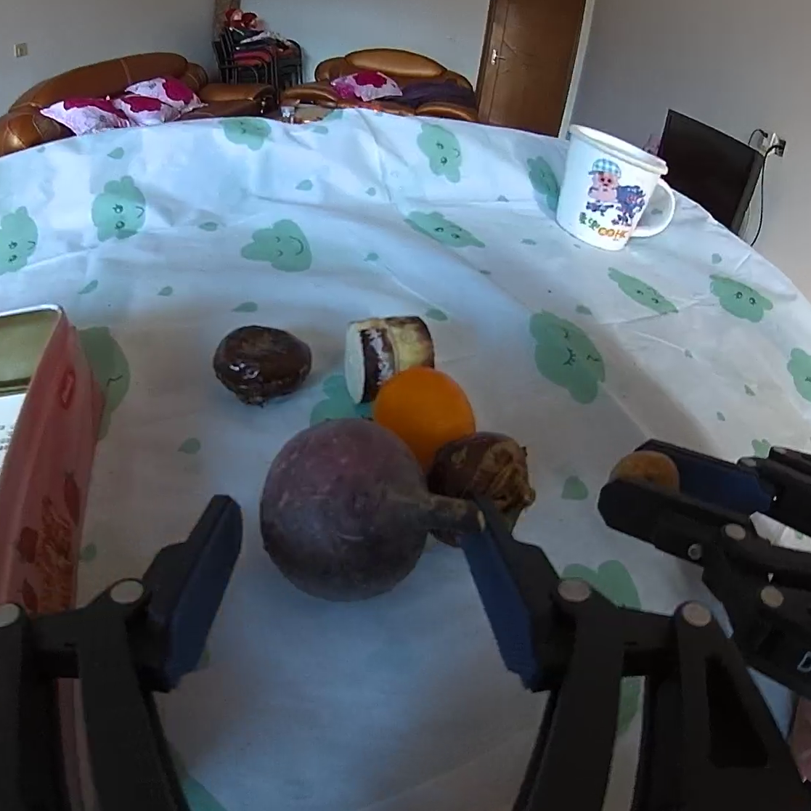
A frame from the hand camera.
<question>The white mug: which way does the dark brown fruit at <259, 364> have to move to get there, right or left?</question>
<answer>right</answer>
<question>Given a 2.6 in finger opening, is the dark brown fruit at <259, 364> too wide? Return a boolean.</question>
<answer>false</answer>
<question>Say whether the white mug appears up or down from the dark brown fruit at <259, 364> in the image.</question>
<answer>up</answer>
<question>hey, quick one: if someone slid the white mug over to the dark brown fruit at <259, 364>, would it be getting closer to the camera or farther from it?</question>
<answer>closer</answer>
